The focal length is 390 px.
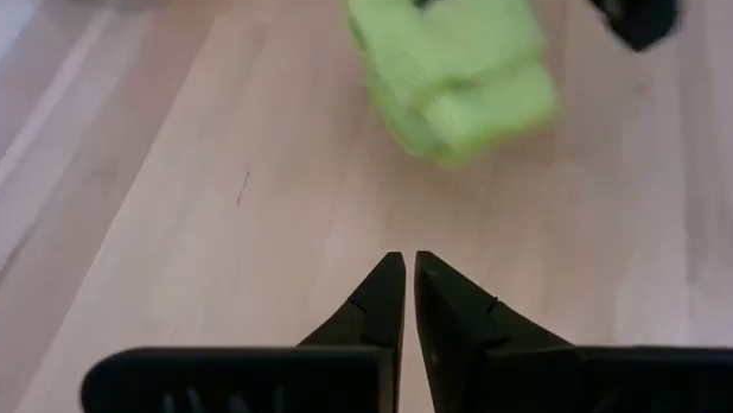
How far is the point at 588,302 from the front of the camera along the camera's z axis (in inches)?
9.47

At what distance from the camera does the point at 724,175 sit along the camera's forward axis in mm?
276

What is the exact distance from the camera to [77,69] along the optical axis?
0.295 metres

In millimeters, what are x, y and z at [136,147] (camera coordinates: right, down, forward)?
(-163, -42, 272)

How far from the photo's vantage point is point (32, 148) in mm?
270

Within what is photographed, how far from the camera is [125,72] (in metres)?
0.295

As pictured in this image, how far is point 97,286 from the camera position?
23.7 centimetres

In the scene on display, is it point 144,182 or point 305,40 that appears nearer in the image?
point 144,182

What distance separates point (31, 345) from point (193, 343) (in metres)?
0.094

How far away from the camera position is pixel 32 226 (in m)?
0.250

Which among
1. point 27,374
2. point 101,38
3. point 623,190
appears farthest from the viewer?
point 101,38

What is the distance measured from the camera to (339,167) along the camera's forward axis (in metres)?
0.271

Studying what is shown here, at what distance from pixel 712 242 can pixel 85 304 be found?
409mm

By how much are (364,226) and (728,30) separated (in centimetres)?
36.1

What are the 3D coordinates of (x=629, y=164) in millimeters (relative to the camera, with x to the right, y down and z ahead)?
(192, -31, 277)

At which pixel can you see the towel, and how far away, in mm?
(454, 69), 162 mm

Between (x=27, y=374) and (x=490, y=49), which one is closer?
(x=490, y=49)

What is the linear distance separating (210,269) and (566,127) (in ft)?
0.894
